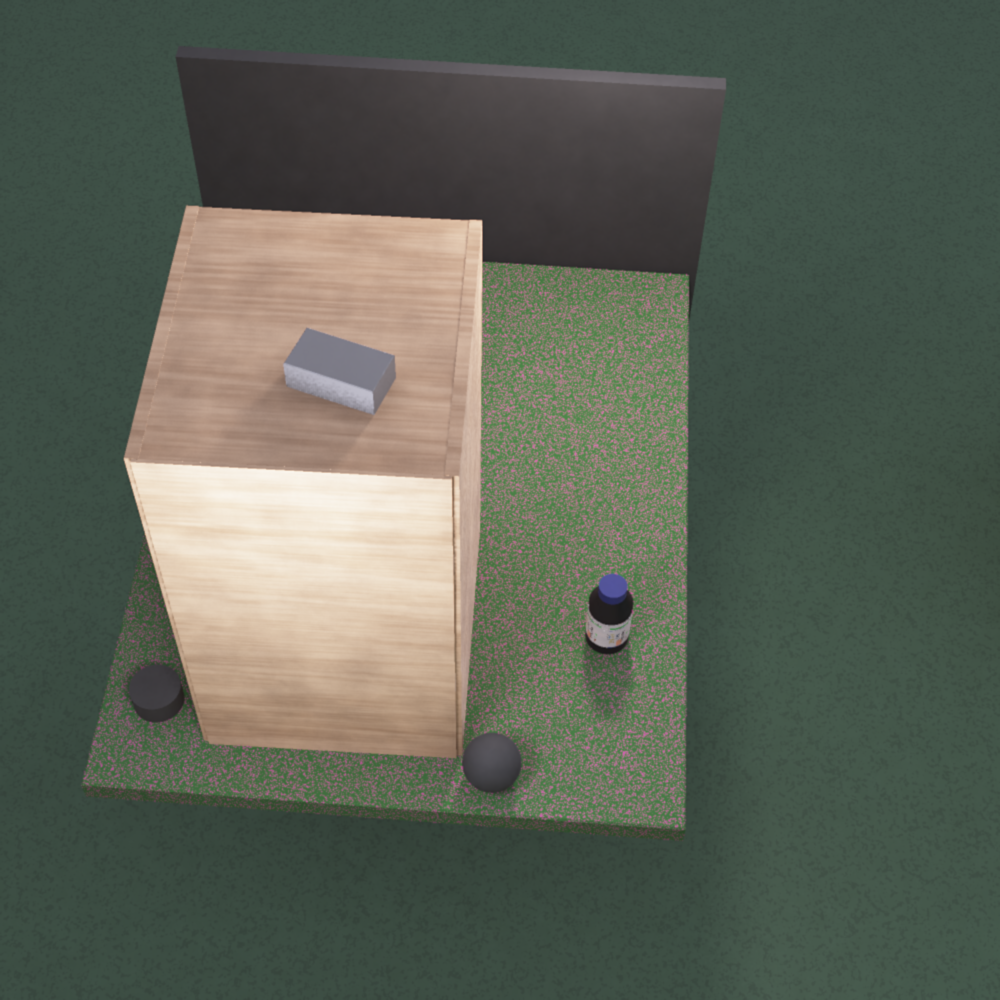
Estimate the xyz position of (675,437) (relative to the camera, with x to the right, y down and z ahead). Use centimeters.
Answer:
(21.0, -7.5, 192.9)

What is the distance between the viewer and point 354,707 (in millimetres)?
1597

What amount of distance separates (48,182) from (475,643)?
6.971 feet

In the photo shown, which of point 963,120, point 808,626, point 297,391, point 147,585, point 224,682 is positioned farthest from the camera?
point 963,120

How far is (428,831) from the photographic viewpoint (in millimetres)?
2584

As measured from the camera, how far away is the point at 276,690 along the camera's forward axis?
1578 mm

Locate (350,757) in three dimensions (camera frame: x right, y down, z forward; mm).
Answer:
(-155, 268, 1671)

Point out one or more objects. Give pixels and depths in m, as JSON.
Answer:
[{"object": "box", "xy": [340, 371], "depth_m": 1.311}, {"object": "bottle", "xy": [609, 615], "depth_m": 1.691}]

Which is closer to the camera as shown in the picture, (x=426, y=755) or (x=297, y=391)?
(x=297, y=391)

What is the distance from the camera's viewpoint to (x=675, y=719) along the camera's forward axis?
1.703 m

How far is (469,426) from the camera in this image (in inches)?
56.15

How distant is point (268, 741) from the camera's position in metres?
1.666

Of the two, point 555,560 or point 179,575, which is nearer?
point 179,575

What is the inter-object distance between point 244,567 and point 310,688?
0.212 meters

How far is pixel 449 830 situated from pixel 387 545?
131.7 cm

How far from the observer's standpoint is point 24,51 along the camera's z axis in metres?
3.720

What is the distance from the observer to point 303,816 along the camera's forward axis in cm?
259.7

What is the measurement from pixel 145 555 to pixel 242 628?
372 mm
